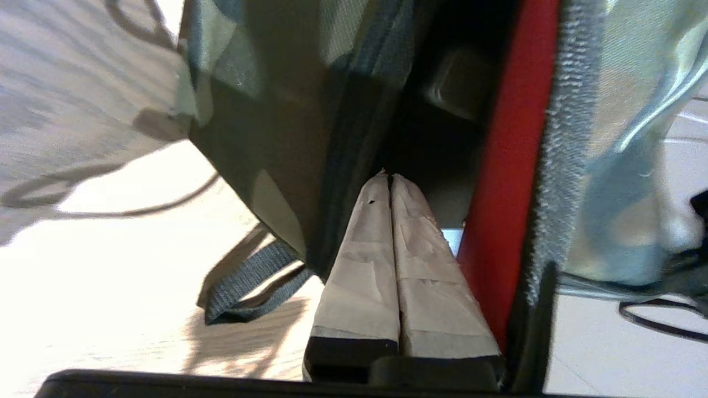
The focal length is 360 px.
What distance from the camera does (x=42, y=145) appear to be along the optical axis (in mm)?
210

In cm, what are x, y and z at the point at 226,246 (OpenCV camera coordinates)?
(-11.7, 3.7, 33.0)

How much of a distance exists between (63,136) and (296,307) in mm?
291

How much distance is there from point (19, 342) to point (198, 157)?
0.177m

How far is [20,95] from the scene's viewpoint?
0.641ft

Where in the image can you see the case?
(456, 82)

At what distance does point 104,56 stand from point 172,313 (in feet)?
0.715

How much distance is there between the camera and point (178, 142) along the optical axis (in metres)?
0.260

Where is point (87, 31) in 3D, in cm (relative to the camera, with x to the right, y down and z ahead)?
(-14.9, -9.7, 20.0)

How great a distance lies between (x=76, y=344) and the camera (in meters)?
0.281

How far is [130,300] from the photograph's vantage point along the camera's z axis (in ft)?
0.959

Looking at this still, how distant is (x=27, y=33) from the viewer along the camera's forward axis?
187mm

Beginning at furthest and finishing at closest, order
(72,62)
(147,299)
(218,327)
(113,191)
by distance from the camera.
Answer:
(218,327), (147,299), (113,191), (72,62)

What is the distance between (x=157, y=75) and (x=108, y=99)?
0.106 feet

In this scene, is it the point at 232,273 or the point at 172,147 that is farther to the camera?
the point at 232,273

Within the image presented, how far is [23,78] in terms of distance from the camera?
193 mm

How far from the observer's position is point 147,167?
0.254m

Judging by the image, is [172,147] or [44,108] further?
[172,147]
